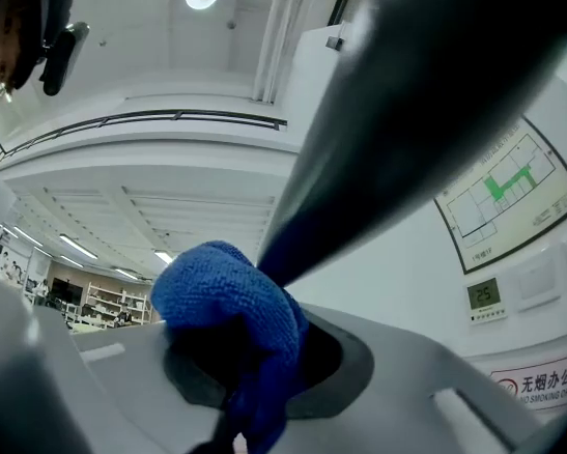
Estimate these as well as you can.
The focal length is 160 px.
How far apart, point to point, are the surface at (278, 192) and the surface at (166, 157)? roughly 90.7 centimetres
Depth comparison between the surface at (270, 342) and the surface at (247, 242): which is farther? the surface at (247, 242)
In the actual world, the surface at (227, 138) is how far from the surface at (230, 89)? roughly 231.5 centimetres
How far from the surface at (247, 242) is the surface at (189, 136)? roughly 188.0 centimetres
Depth to the surface at (166, 157), please. roughly 92.3 centimetres
